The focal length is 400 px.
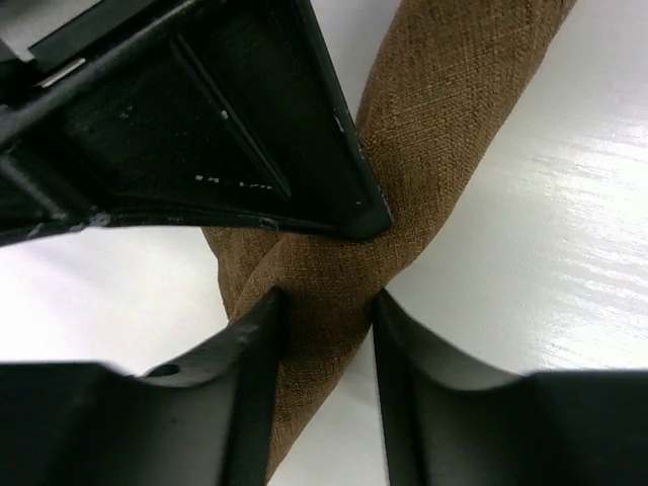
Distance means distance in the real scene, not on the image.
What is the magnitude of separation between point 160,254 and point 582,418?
208 mm

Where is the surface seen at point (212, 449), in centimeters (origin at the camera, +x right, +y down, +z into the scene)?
(-1.9, 3.3, 6.4)

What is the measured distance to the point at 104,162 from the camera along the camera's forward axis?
0.079 metres

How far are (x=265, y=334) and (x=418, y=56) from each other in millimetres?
89

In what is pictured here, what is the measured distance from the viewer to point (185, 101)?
78 millimetres

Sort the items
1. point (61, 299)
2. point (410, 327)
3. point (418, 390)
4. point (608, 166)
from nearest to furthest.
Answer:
point (418, 390), point (410, 327), point (608, 166), point (61, 299)

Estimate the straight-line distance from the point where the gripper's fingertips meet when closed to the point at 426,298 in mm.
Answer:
39

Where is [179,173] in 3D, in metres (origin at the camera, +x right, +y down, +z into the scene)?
(-0.032, -0.016, 0.086)

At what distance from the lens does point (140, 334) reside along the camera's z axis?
219 mm

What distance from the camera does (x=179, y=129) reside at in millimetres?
80

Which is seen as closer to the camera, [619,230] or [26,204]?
[26,204]

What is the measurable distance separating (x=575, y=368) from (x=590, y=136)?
7.7 centimetres

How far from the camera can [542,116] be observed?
13.2cm

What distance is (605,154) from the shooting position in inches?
4.95

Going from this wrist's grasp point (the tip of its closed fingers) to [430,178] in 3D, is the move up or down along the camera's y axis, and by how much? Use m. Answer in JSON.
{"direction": "up", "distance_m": 0.040}

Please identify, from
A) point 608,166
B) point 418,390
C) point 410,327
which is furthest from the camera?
point 608,166

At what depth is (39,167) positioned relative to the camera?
0.072 meters

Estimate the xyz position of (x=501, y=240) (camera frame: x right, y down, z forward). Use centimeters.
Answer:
(6.0, -0.2, 14.0)

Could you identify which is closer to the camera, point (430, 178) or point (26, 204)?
point (26, 204)

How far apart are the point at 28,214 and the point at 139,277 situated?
15.3 centimetres

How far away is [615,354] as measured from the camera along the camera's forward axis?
13.0 cm

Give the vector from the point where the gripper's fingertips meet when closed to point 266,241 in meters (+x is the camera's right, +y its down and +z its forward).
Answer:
(-0.025, -0.021, 0.019)

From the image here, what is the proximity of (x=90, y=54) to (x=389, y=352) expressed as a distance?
91mm

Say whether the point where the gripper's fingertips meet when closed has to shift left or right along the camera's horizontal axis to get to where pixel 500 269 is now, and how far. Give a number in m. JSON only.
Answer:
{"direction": "right", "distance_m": 0.062}

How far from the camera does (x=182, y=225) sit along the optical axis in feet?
0.309

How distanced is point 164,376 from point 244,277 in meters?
0.098
